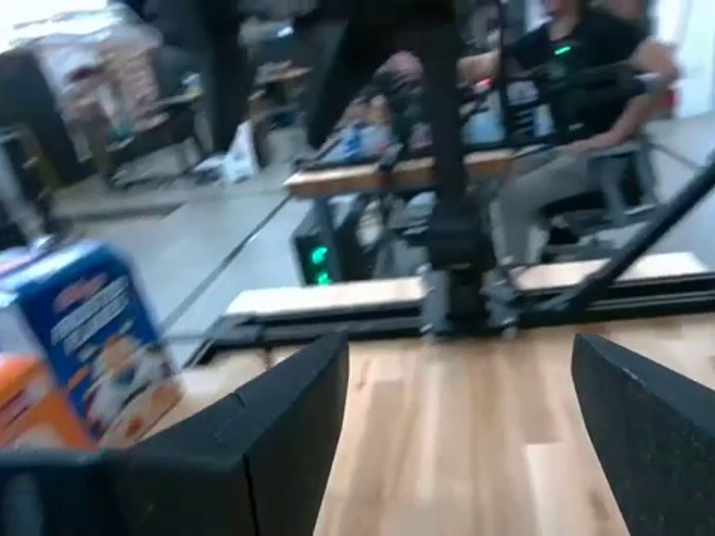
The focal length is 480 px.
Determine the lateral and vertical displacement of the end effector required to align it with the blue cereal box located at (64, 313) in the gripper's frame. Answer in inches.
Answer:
8.6 inches to the left, 2.4 inches down
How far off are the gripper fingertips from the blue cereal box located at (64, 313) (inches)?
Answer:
Approximately 10.8 inches
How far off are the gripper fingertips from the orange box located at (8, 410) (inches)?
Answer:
Approximately 7.1 inches
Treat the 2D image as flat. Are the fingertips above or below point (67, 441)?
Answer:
Above
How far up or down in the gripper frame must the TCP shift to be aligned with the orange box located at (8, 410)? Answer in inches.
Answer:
2.1 inches down
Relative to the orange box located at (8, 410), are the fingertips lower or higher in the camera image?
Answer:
Higher
